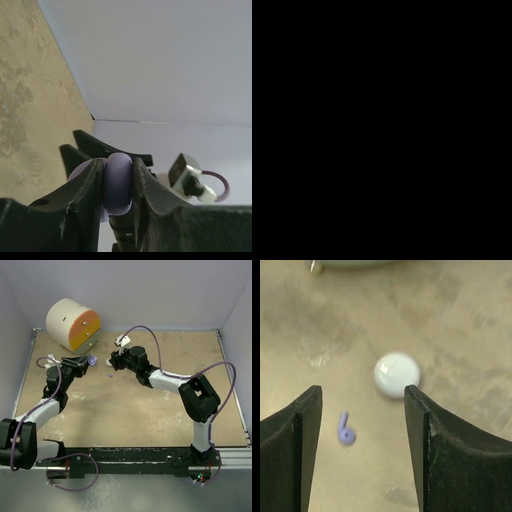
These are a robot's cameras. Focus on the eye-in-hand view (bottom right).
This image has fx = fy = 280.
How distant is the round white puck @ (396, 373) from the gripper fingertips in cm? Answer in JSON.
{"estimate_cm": 14.2}
